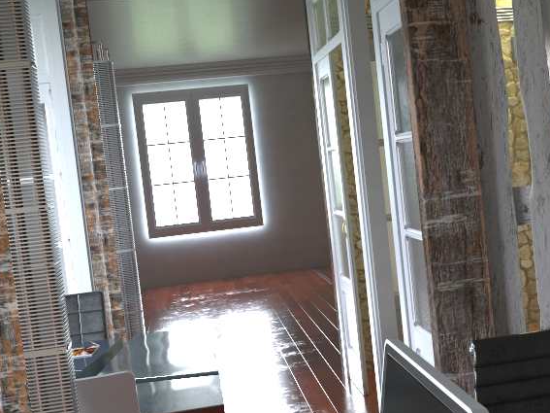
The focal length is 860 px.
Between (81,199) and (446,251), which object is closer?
(446,251)

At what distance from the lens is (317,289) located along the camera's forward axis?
10221 millimetres

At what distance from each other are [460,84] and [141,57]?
8.79m

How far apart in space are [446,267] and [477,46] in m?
0.66

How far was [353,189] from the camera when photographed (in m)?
6.06

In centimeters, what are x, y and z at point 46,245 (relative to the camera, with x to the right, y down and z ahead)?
(-63, 11, 245)

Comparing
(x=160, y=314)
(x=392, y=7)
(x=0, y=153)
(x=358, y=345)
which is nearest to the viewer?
(x=0, y=153)

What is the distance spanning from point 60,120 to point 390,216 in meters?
2.17

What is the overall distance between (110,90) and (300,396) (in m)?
2.31

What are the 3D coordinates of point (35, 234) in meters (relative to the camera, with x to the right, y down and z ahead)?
(-0.66, 0.08, 2.44)

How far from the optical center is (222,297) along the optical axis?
410 inches

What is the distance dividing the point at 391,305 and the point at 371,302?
0.12 m

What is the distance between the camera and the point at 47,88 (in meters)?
5.51

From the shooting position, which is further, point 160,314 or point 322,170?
point 160,314

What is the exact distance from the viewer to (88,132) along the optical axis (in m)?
5.54

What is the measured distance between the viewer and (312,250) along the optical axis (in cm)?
1235

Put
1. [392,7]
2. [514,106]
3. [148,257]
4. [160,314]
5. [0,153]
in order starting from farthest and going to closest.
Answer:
[148,257]
[160,314]
[514,106]
[392,7]
[0,153]

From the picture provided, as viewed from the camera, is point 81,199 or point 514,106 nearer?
point 81,199

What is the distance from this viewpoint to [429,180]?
2478mm

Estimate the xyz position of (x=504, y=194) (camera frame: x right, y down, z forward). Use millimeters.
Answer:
(694, -35, 2544)

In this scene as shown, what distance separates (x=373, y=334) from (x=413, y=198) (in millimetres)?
1356

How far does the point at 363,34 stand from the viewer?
15.5 feet

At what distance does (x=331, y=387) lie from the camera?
5790 mm
